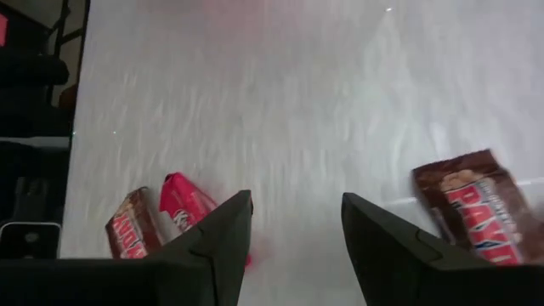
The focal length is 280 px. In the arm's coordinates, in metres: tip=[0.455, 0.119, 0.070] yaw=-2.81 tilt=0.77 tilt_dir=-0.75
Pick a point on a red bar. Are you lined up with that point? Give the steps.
Red bar: at (189, 208)
Going straight down, the gripper lands at: (336, 214)
Gap right in the picture ≈ -0.092 m
Gap up in the picture ≈ 0.005 m
Picture right, in the arm's axes = (cos(yaw), sin(yaw)) = (cos(-2.81), sin(-2.81)) = (-0.946, -0.326)
Picture up, in the arm's axes = (-sin(yaw), cos(yaw)) = (0.326, -0.946)
Move = gap right × picture right + gap up × picture up = -0.092 × (-0.946, -0.326) + 0.005 × (0.326, -0.946) = (0.089, 0.025) m
Goal = tip + move = (0.455, 0.119) + (0.089, 0.025) = (0.544, 0.144) m
Distance to move = √(0.089² + 0.025²) = 0.092 m
Lined up (within 0.02 m)? 0.092 ≥ 0.02, so no
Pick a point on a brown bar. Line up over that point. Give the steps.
Brown bar: at (128, 231)
Going straight down, the gripper lands at: (336, 214)
Gap right in the picture ≈ -0.138 m
Gap up in the picture ≈ -0.010 m
Picture right, in the arm's axes = (cos(yaw), sin(yaw)) = (cos(-2.81), sin(-2.81)) = (-0.946, -0.326)
Picture up, in the arm's axes = (-sin(yaw), cos(yaw)) = (0.326, -0.946)
Move = gap right × picture right + gap up × picture up = -0.138 × (-0.946, -0.326) + (-0.010) × (0.326, -0.946) = (0.127, 0.054) m
Goal = tip + move = (0.455, 0.119) + (0.127, 0.054) = (0.582, 0.173) m
Distance to move = √(0.127² + 0.054²) = 0.138 m
Lined up to begin with (within 0.02 m)? 0.138 ≥ 0.02, so no
